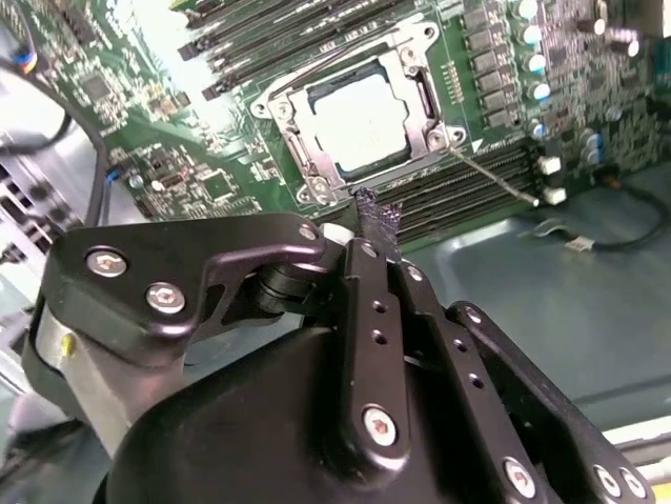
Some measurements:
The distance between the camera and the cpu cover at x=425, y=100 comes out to 21.7 cm.
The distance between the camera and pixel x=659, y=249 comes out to 19.6 cm.
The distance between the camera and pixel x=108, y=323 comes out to 6.6 cm.
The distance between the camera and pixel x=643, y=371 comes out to 15.6 cm.
